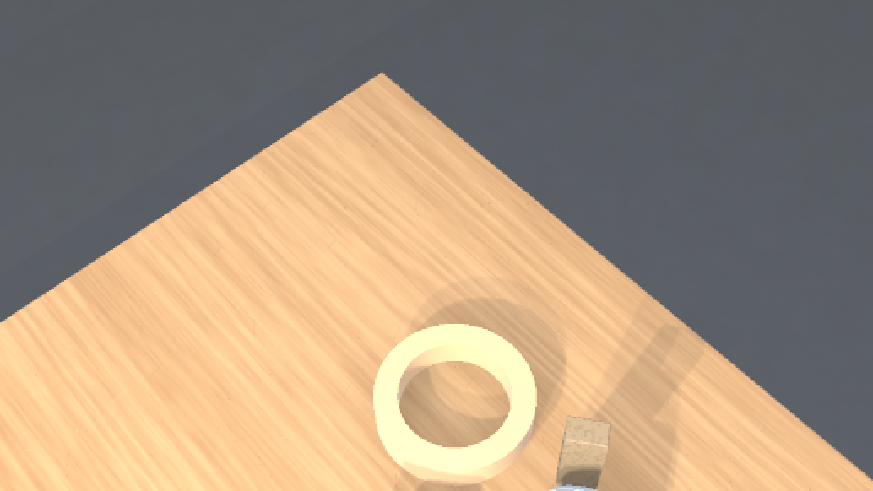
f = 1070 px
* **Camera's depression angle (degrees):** 56
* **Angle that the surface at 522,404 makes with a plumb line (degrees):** 90
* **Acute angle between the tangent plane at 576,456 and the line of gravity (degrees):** 0
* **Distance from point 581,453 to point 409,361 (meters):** 0.14
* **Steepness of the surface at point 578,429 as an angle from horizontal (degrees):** 0
